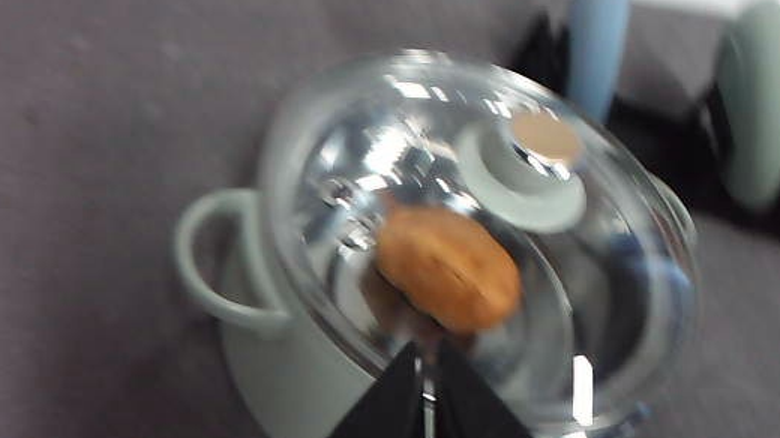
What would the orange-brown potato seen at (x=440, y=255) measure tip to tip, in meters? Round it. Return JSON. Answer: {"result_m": 0.09}
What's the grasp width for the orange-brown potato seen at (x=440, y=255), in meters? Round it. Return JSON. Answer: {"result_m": 0.06}
